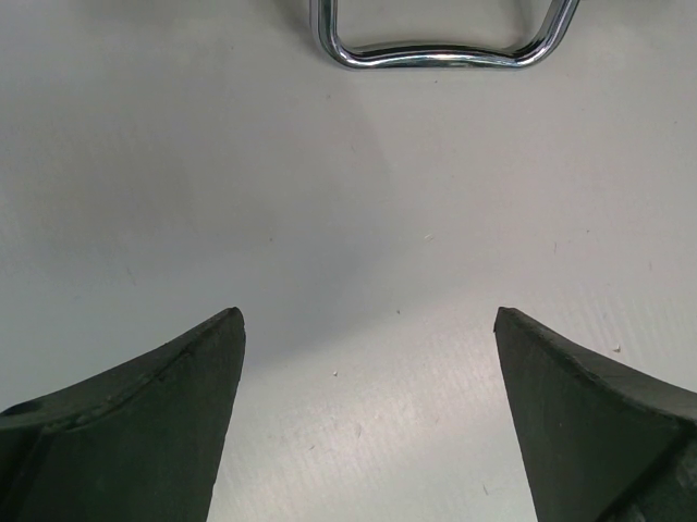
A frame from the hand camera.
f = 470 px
Which one is more distant from the lens: the handle @ (433, 52) or point (689, 210)?
Answer: point (689, 210)
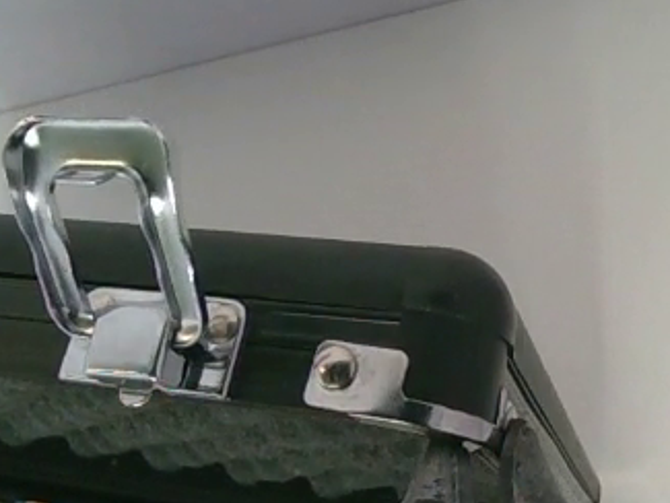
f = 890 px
Which one is more distant from the lens: the small silver bracket @ (372, 380) or the silver latch @ (104, 260)?
Answer: the silver latch
